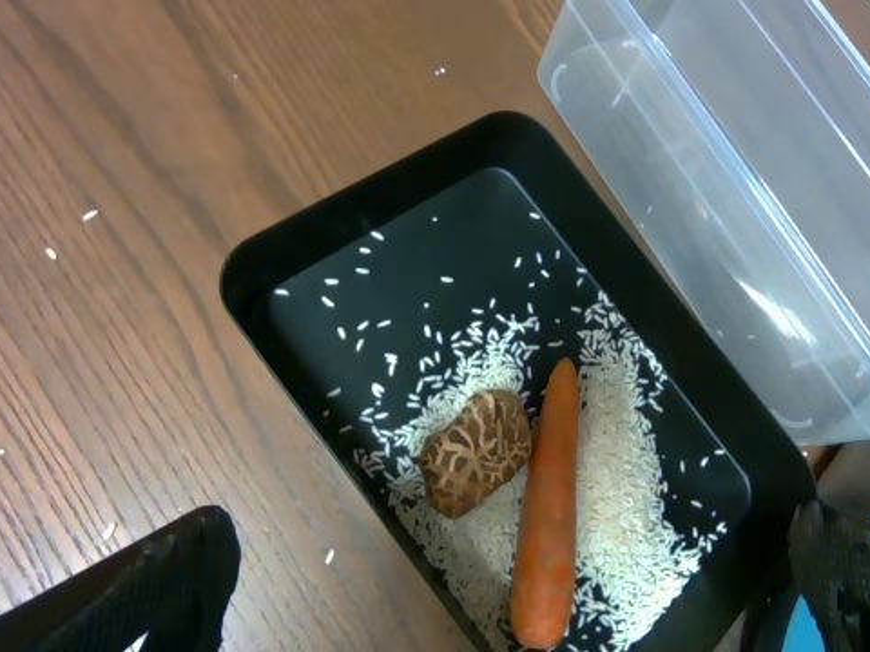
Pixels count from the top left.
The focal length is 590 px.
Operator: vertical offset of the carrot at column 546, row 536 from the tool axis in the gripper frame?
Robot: 13.2 centimeters down
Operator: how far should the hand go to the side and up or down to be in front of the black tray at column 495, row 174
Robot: 1.2 centimeters left, 0.0 centimeters up
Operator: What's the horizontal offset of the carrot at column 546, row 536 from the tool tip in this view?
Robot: 1.4 centimeters right
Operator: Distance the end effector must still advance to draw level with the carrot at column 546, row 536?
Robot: 12.8 centimeters
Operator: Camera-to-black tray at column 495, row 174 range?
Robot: 34.7 centimeters
